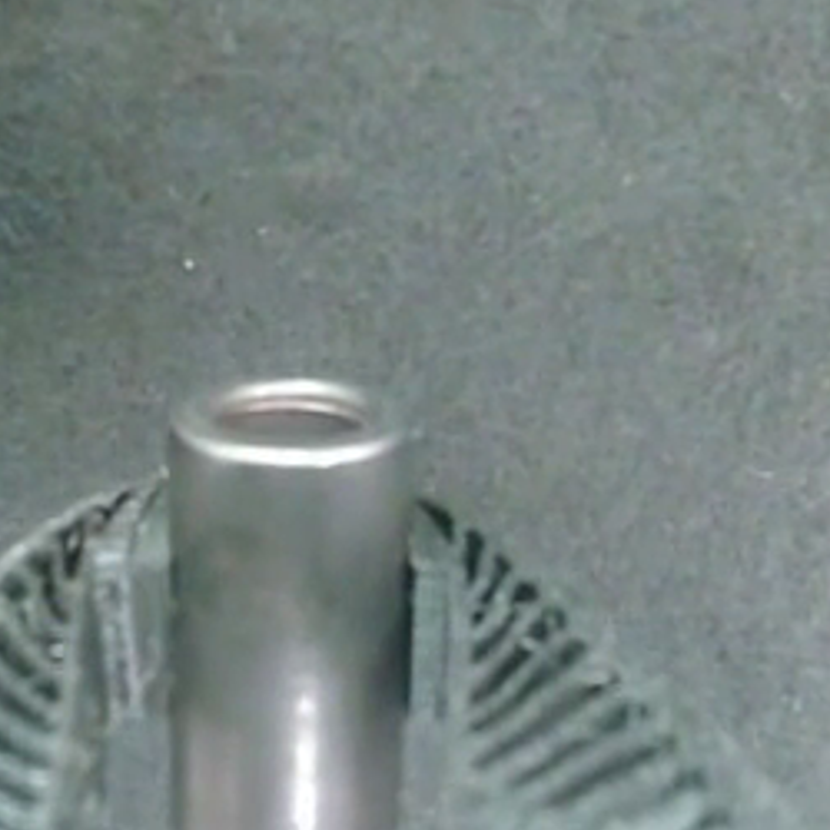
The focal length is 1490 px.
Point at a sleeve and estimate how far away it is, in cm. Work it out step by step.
Position in the image: (287, 605)
Edge pixels: (170, 634), (410, 634)
Span in the image = 410 - 170 = 240 px
True span ≈ 1.9 cm
Depth = focal length · true span / span in the image = 1490 · 1.9 / 240 = 11.8 cm
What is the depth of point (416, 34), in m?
0.199
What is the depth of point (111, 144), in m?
0.200
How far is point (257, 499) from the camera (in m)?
0.114
